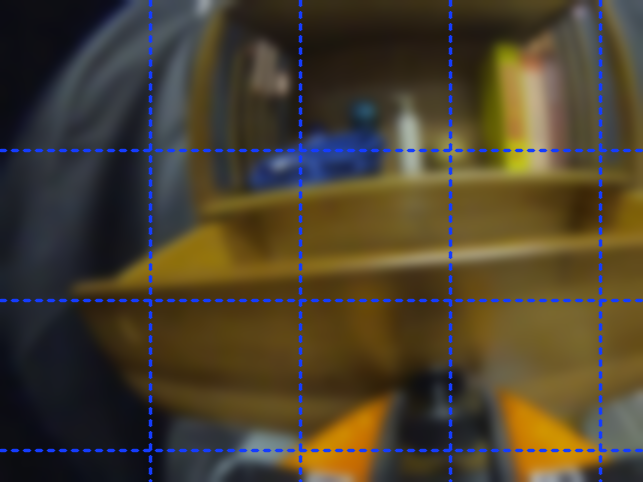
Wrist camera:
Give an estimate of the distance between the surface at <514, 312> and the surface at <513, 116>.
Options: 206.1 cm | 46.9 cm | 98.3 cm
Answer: 46.9 cm
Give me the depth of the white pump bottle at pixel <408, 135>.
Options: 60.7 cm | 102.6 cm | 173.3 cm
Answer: 60.7 cm
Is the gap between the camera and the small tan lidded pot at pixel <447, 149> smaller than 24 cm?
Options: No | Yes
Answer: No
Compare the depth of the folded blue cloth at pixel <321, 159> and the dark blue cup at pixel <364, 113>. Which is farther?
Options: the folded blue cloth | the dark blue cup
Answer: the dark blue cup
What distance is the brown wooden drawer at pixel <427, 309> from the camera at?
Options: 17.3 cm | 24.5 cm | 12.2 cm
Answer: 12.2 cm
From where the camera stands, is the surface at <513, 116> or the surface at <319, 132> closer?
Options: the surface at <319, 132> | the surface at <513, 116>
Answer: the surface at <513, 116>
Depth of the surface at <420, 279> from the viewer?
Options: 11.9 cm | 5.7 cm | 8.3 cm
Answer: 11.9 cm
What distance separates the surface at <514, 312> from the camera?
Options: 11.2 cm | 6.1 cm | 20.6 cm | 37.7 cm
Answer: 11.2 cm
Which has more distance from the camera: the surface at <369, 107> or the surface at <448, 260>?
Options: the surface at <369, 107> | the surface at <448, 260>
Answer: the surface at <369, 107>
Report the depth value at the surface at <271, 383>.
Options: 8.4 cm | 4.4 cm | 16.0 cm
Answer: 16.0 cm
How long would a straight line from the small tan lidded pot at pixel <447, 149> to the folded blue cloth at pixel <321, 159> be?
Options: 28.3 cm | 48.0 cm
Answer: 28.3 cm
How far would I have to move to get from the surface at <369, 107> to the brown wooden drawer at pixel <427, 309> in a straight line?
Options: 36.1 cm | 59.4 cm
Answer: 59.4 cm
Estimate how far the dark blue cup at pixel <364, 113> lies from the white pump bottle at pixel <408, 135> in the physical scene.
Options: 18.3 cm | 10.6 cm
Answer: 10.6 cm
